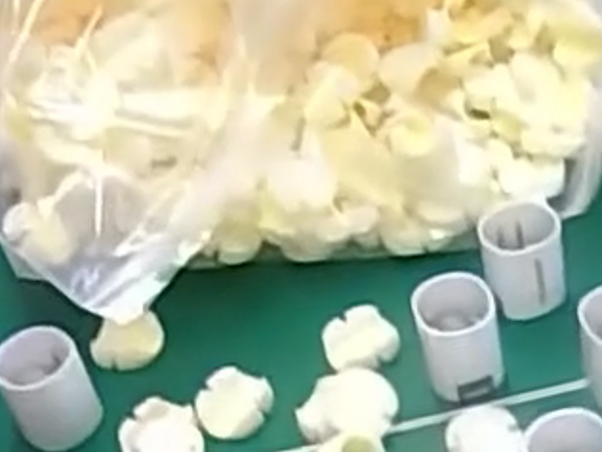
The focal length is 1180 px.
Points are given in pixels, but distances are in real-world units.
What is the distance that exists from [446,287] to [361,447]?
0.217 feet

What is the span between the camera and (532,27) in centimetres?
53.1

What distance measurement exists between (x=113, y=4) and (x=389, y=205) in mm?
138

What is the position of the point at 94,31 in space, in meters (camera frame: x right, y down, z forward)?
(-0.081, -0.077, 0.478)

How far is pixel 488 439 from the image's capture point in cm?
39.4

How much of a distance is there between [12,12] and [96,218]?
0.099 meters

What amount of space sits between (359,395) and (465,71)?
0.588 feet

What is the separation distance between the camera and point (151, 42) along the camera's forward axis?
497mm

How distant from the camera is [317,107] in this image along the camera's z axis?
489 millimetres

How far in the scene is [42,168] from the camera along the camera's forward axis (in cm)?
45.6

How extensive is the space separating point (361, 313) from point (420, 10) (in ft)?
0.549

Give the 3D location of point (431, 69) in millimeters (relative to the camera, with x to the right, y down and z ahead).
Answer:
(58, -69, 518)

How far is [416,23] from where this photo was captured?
564 millimetres

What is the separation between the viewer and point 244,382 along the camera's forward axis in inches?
17.61

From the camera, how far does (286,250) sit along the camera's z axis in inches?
18.98

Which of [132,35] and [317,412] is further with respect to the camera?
[132,35]

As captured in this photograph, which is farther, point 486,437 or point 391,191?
point 391,191

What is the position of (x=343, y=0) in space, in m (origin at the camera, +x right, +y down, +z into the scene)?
(0.019, -0.101, 0.531)

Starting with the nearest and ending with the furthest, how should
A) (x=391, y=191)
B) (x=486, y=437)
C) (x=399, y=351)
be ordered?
(x=486, y=437) → (x=399, y=351) → (x=391, y=191)

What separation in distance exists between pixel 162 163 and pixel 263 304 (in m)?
0.069

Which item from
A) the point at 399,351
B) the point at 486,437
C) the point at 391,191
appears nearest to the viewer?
the point at 486,437

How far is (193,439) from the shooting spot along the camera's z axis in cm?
42.4
